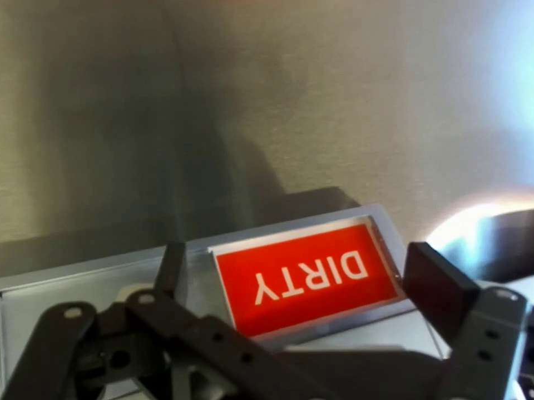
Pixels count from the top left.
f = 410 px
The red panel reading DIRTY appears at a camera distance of 17.6 centimetres.
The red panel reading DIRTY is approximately 3.5 centimetres in width.
